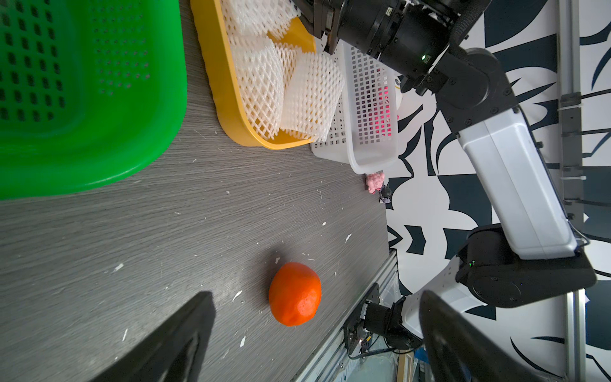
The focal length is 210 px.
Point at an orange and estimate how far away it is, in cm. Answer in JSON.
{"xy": [296, 291], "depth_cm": 28.1}
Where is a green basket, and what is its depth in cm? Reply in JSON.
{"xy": [94, 70], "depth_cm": 16.9}
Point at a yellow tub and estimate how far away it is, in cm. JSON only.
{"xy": [213, 38], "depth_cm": 21.6}
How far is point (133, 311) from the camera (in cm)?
19.4
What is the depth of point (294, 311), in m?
0.277
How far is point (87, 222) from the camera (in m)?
0.173
